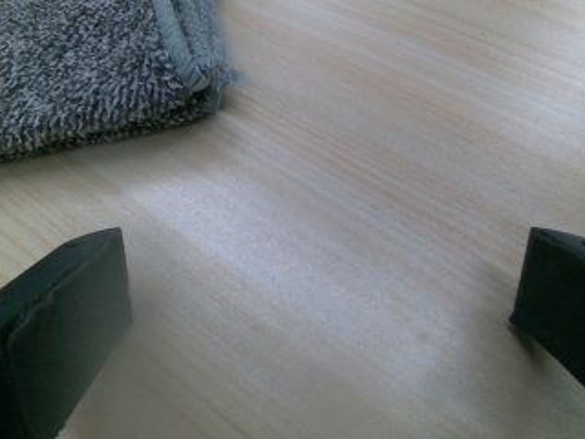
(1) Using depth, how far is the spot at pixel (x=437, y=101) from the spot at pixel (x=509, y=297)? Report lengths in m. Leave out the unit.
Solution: 0.064
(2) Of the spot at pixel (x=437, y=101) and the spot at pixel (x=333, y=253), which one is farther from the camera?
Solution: spot at pixel (x=437, y=101)
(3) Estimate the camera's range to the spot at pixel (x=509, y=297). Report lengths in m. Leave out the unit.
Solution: 0.099
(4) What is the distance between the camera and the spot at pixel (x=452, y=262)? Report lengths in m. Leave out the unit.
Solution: 0.103
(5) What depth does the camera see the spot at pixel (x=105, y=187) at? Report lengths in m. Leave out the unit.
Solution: 0.111
